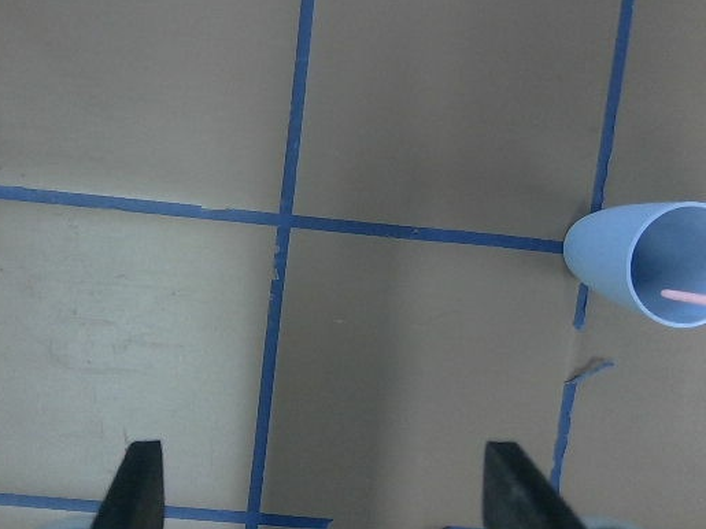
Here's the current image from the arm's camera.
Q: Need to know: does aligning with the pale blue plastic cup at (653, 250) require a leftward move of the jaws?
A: nope
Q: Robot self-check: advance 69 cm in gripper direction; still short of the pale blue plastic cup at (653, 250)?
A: nope
